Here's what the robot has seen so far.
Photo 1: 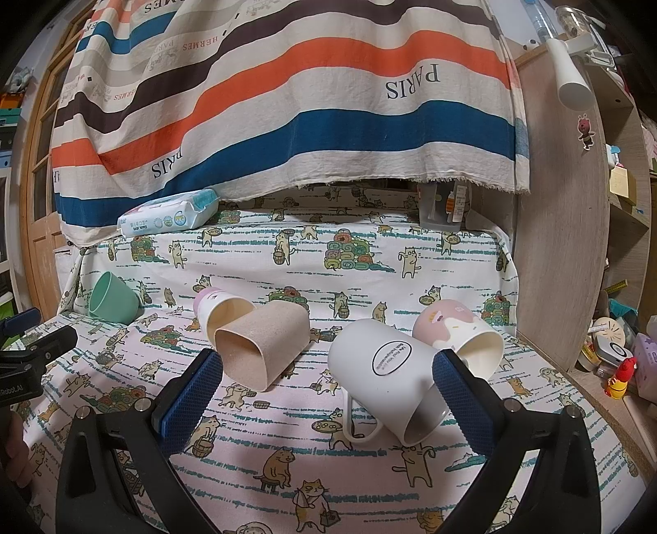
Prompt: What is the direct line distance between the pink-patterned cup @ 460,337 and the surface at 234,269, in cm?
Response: Approximately 34.4 centimeters.

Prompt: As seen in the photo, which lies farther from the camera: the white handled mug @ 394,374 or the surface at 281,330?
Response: The surface at 281,330.

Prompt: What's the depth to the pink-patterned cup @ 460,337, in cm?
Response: Approximately 21.6 centimeters.

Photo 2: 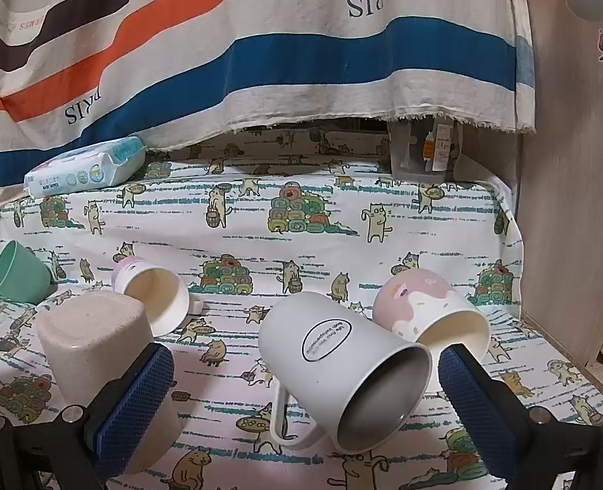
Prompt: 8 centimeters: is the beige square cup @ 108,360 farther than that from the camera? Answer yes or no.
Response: Yes.

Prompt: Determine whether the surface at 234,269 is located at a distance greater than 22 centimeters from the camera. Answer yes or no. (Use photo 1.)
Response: Yes.

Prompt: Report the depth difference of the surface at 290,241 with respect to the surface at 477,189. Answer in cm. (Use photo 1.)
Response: Approximately -5.9 centimeters.

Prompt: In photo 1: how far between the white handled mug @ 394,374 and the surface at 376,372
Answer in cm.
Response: Approximately 1.6 centimeters.

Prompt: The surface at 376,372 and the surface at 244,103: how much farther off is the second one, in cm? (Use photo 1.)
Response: Approximately 16.7 centimeters.

